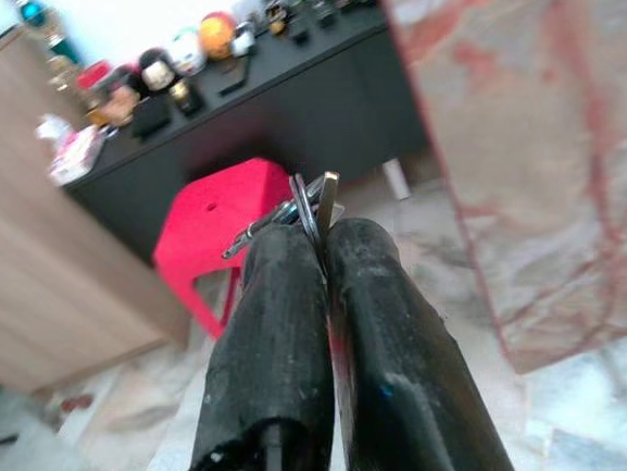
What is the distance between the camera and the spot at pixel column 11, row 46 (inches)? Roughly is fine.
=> 44in
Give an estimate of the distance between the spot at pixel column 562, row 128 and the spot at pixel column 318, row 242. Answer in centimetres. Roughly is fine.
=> 39cm
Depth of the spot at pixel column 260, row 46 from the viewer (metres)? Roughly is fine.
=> 1.15m
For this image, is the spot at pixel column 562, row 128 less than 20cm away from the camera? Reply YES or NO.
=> NO
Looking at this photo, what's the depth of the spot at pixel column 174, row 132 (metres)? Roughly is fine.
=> 1.01m
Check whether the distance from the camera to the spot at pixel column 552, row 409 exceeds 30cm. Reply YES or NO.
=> YES
